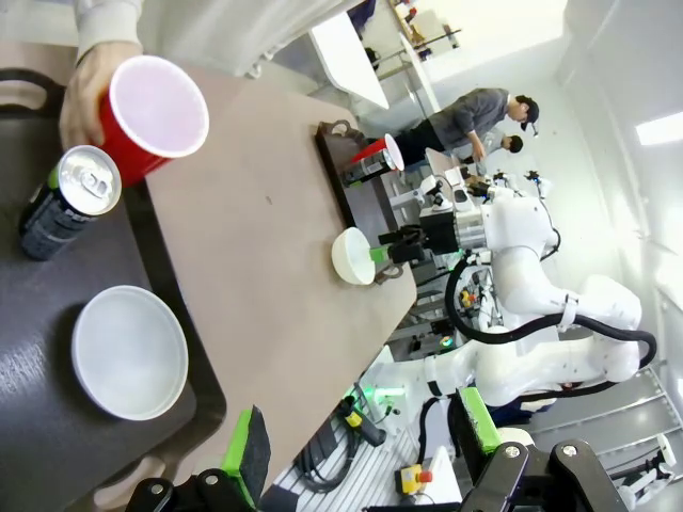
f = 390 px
The spot at (358, 436) nearer to the lens than the spot at (120, 341)? Reply YES or NO.
NO.
When you look at this photo, can you tell me which of the two, the spot at (635, 140) or the spot at (58, 171), is positioned farther away from the camera that took it? Answer in a sentence.
The spot at (635, 140) is the more distant one.
So how far away from us is the spot at (526, 59) in this picture in cm? Tell me briefly.
348.0 centimeters.
